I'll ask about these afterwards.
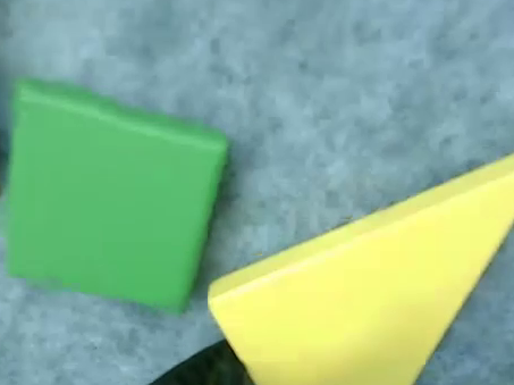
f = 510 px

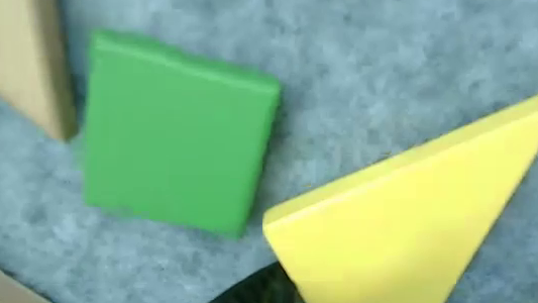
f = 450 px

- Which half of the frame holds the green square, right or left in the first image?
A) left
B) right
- A
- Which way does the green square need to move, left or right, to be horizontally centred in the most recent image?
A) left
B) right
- B
